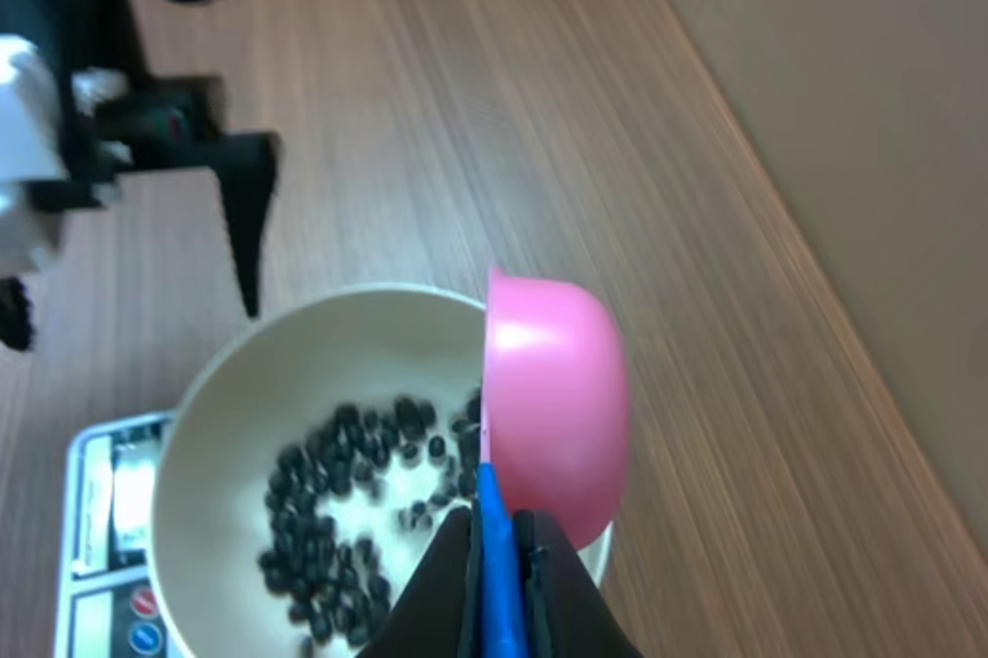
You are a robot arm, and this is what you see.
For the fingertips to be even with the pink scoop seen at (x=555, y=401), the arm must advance 0.038 m.
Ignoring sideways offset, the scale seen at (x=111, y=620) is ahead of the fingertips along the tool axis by 0.113 m.
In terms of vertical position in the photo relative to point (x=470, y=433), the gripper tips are further down.
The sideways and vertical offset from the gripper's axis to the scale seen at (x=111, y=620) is 0.171 m left and 0.160 m down.
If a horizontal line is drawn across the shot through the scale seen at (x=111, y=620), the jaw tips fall above it.
